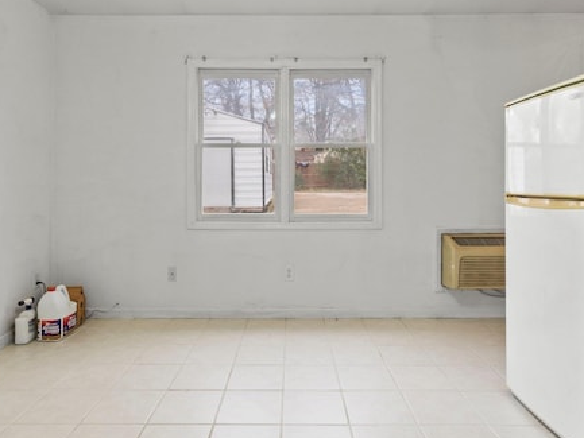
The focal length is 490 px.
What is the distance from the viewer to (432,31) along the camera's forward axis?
392cm

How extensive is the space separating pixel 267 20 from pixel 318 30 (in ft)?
1.39

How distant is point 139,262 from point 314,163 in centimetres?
166

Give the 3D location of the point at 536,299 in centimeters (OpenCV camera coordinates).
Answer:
(111, 36, 224)

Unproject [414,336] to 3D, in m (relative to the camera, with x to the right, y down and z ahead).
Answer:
(0.89, 0.85, 3.58)

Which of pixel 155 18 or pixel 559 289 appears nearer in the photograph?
pixel 559 289

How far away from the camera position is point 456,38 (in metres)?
3.93

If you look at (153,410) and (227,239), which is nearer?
(153,410)

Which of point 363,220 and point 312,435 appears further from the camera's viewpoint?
point 363,220

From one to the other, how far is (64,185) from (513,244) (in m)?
3.35

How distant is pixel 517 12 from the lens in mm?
3869

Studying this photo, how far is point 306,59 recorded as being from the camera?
12.9ft

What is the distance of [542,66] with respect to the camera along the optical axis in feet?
12.9

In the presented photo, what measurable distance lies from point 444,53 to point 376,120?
77cm

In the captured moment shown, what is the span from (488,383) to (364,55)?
8.47 feet

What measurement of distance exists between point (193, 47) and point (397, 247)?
91.7 inches

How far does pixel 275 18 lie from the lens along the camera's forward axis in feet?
12.8

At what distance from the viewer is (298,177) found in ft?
13.4

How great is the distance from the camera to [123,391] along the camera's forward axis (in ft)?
8.64

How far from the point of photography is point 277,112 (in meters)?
4.03

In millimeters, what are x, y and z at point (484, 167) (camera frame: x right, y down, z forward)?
(1571, -421, 3989)
